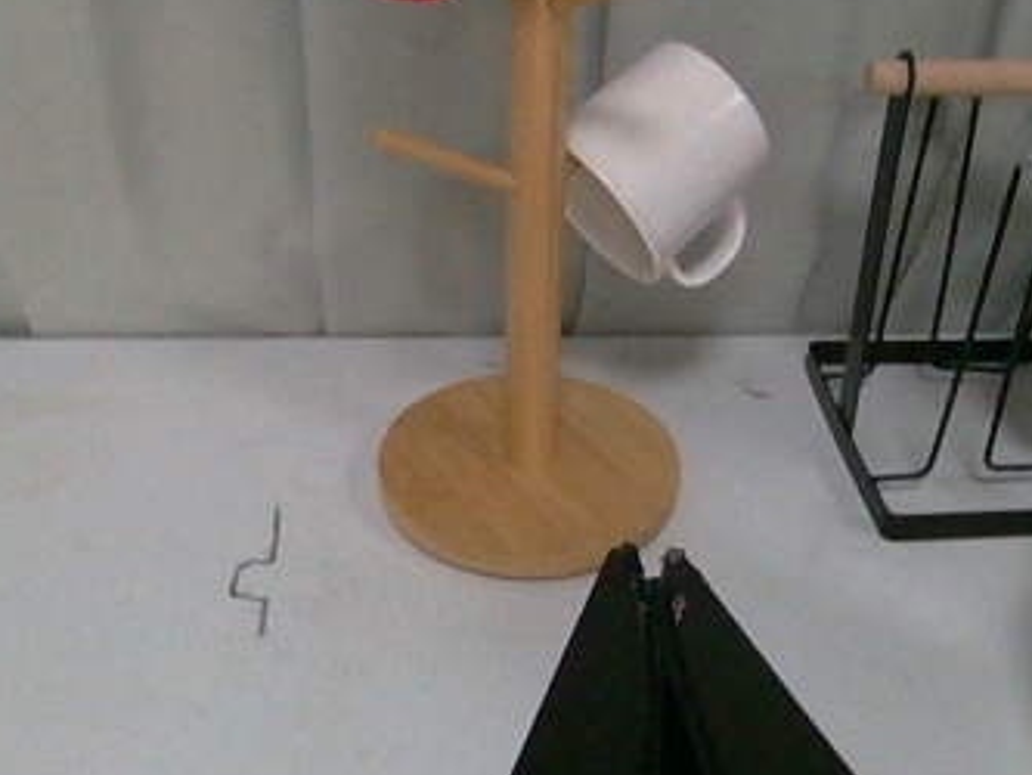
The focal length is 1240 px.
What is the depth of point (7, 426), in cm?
55.5
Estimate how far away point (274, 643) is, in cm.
44.4
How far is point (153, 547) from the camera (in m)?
0.49
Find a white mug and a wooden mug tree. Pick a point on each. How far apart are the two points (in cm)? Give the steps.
White mug: pixel (667, 141), depth ≈ 44.8 cm
Wooden mug tree: pixel (522, 472), depth ≈ 50.5 cm
Offset in the image plane ≈ 13.8 cm
Depth offset = 50.5 - 44.8 = 5.7 cm
Straight-line distance = sqrt(offset in the image plane^2 + depth offset^2) = sqrt(13.8^2 + 5.7^2) = 14.9 cm
